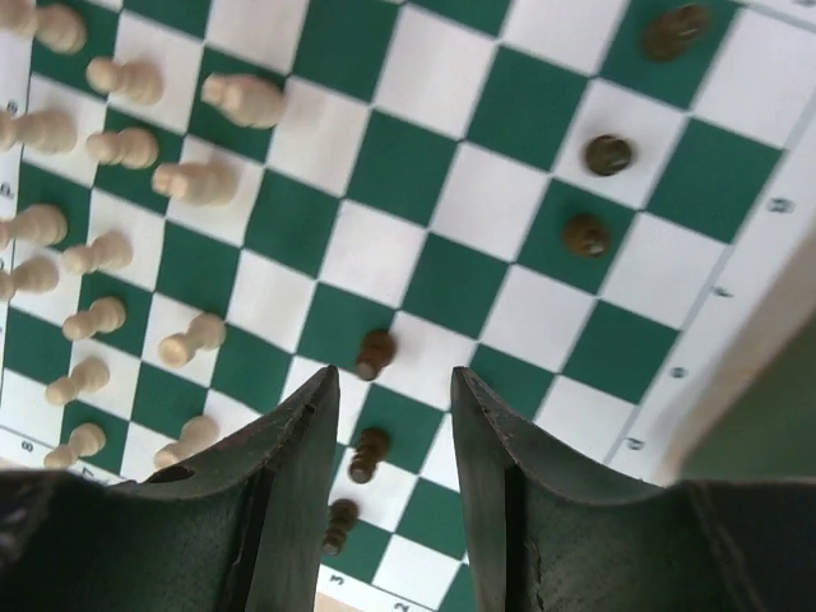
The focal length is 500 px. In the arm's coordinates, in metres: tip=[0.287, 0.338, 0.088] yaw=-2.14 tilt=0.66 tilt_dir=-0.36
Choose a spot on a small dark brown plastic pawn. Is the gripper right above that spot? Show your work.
Small dark brown plastic pawn: at (375, 440)
Spot straight below the gripper: (423, 321)
Gap right in the image: about -0.020 m
Gap up in the image: about -0.057 m
Image right, in the arm's axes = (cos(yaw), sin(yaw)) = (cos(-2.14), sin(-2.14)) = (-0.539, -0.842)
Image up, in the arm's axes = (-sin(yaw), cos(yaw)) = (0.842, -0.539)
Move = gap right * image right + gap up * image up = -0.020 * (-0.539, -0.842) + (-0.057) * (0.842, -0.539) = (-0.037, 0.048) m
Target = tip + move = (0.287, 0.338) + (-0.037, 0.048) = (0.250, 0.386) m
Length of the move = sqrt((-0.037)^2 + 0.048^2) = 0.061 m
Lined up (within 0.02 m)? 0.061 >= 0.02, so no
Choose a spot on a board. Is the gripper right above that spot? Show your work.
Board: at (415, 188)
Spot straight below the gripper: (423, 321)
Gap right in the image: about -0.004 m
Gap up in the image: about 0.056 m
Image right, in the arm's axes = (cos(yaw), sin(yaw)) = (cos(-2.14), sin(-2.14)) = (-0.539, -0.842)
Image up, in the arm's axes = (-sin(yaw), cos(yaw)) = (0.842, -0.539)
Move = gap right * image right + gap up * image up = -0.004 * (-0.539, -0.842) + 0.056 * (0.842, -0.539) = (0.049, -0.027) m
Target = tip + move = (0.287, 0.338) + (0.049, -0.027) = (0.336, 0.311) m
Length of the move = sqrt(0.049^2 + (-0.027)^2) = 0.056 m
Lined up (within 0.02 m)? 0.056 >= 0.02, so no
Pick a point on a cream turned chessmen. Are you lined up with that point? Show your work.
Cream turned chessmen: at (205, 334)
Spot straight below the gripper: (423, 321)
Gap right in the image: about -0.096 m
Gap up in the image: about -0.009 m
Image right, in the arm's axes = (cos(yaw), sin(yaw)) = (cos(-2.14), sin(-2.14)) = (-0.539, -0.842)
Image up, in the arm's axes = (-sin(yaw), cos(yaw)) = (0.842, -0.539)
Move = gap right * image right + gap up * image up = -0.096 * (-0.539, -0.842) + (-0.009) * (0.842, -0.539) = (0.044, 0.086) m
Target = tip + move = (0.287, 0.338) + (0.044, 0.086) = (0.331, 0.424) m
Length of the move = sqrt(0.044^2 + 0.086^2) = 0.097 m
Lined up (within 0.02 m)? 0.097 >= 0.02, so no
